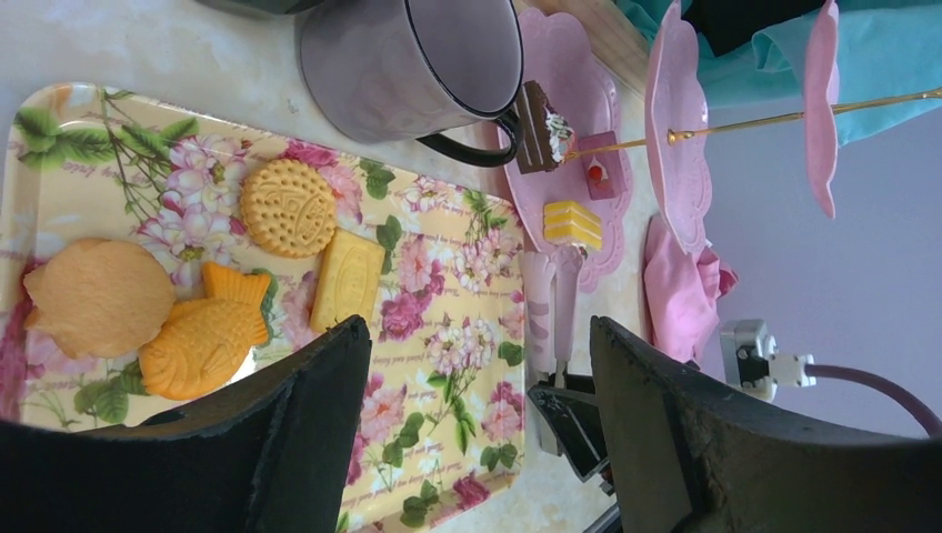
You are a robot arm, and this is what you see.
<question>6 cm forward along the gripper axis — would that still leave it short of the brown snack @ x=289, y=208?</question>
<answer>Yes.</answer>
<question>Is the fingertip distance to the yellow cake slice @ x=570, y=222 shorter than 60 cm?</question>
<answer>Yes.</answer>
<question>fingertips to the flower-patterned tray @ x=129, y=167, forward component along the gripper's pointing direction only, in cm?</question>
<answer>7.0 cm.</answer>
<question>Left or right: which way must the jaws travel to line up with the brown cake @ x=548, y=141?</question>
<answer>Right.</answer>
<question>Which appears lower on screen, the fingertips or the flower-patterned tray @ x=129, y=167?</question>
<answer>The fingertips.</answer>
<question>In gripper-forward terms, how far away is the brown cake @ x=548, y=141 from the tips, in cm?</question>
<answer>23.7 cm.</answer>
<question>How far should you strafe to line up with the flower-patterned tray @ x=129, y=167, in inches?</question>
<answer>Left by 5.5 in.</answer>
